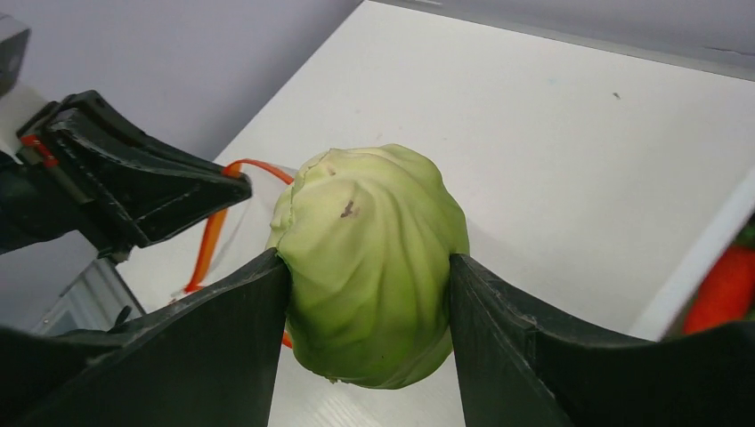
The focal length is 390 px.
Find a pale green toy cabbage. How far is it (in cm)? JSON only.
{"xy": [368, 224], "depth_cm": 12.7}
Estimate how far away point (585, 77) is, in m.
0.525
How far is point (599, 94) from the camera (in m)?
0.506
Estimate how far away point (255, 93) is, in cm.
75.6
